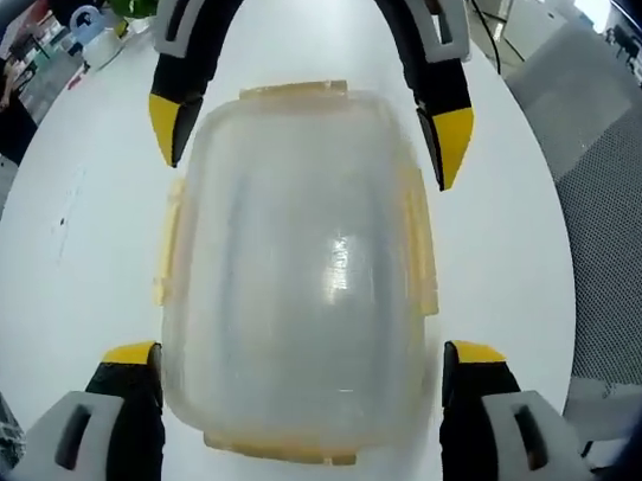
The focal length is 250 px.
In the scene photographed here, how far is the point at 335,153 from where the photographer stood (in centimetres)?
19.1

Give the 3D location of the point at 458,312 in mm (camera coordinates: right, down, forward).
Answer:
(95, 50, 149)

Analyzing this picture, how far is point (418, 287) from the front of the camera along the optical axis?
0.514ft

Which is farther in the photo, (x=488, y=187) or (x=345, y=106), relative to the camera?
(x=345, y=106)

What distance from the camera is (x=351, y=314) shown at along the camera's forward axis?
155 millimetres

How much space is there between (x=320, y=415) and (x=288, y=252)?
108 mm

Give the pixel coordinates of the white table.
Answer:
(83, 238)

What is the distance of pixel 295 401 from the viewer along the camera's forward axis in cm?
12.5

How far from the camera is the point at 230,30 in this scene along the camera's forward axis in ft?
0.927

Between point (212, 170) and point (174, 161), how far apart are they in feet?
0.242

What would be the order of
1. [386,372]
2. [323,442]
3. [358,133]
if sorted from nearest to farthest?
[323,442], [386,372], [358,133]

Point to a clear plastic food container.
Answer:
[297,274]

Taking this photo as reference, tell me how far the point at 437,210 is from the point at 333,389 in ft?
0.462

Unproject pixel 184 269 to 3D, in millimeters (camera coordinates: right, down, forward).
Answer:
(-104, 23, 172)

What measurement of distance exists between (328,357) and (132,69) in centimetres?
57.1

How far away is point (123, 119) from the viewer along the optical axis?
24.3cm

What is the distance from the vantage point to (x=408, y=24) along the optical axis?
0.065 m

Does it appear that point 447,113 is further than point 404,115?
No

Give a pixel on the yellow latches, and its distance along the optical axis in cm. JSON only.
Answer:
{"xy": [418, 244], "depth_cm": 16.5}

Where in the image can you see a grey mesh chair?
(616,238)

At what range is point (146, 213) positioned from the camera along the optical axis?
0.190 m
